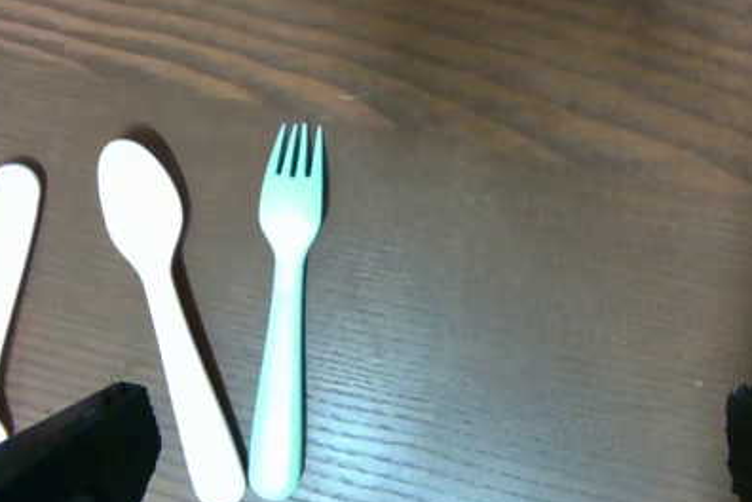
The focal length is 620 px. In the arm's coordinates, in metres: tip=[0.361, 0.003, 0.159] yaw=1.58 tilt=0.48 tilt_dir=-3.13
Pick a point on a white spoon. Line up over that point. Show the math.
White spoon: pixel (139, 198)
Going straight down, the gripper lands at: (430, 290)
Offset right in the image ≈ -0.123 m
Offset up in the image ≈ 0.038 m
Image right, in the arm's axes = (cos(yaw), sin(yaw)) = (cos(1.58), sin(1.58)) = (-0.009, 1.000)
Image up, in the arm's axes = (-sin(yaw), cos(yaw)) = (-1.000, -0.009)
Move = offset right × image right + offset up × image up = -0.123 × (-0.009, 1.000) + 0.038 × (-1.000, -0.009) = (-0.037, -0.123) m
Goal = tip + move = (0.361, 0.003) + (-0.037, -0.123) = (0.324, -0.120) m
Length of the move = √((-0.037)² + (-0.123)²) = 0.128 m
Already lined up (within 0.02 m)? 0.128 ≥ 0.02, so no
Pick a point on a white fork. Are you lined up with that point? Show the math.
White fork: pixel (291, 191)
Going straight down, the gripper lands at: (430, 290)
Offset right in the image ≈ -0.058 m
Offset up in the image ≈ 0.042 m
Image right, in the arm's axes = (cos(yaw), sin(yaw)) = (cos(1.58), sin(1.58)) = (-0.009, 1.000)
Image up, in the arm's axes = (-sin(yaw), cos(yaw)) = (-1.000, -0.009)
Move = offset right × image right + offset up × image up = -0.058 × (-0.009, 1.000) + 0.042 × (-1.000, -0.009) = (-0.041, -0.058) m
Goal = tip + move = (0.361, 0.003) + (-0.041, -0.058) = (0.320, -0.055) m
Length of the move = √((-0.041)² + (-0.058)²) = 0.071 m
Lined up (within 0.02 m)? 0.071 ≥ 0.02, so no
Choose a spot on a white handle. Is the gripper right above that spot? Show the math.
White handle: pixel (274, 466)
Going straight down, the gripper lands at: (430, 290)
Offset right in the image ≈ -0.066 m
Offset up in the image ≈ -0.074 m
Image right, in the arm's axes = (cos(yaw), sin(yaw)) = (cos(1.58), sin(1.58)) = (-0.009, 1.000)
Image up, in the arm's axes = (-sin(yaw), cos(yaw)) = (-1.000, -0.009)
Move = offset right × image right + offset up × image up = -0.066 × (-0.009, 1.000) + (-0.074) × (-1.000, -0.009) = (0.075, -0.065) m
Goal = tip + move = (0.361, 0.003) + (0.075, -0.065) = (0.436, -0.062) m
Length of the move = √(0.075² + (-0.065)²) = 0.099 m
Lined up (within 0.02 m)? 0.099 ≥ 0.02, so no
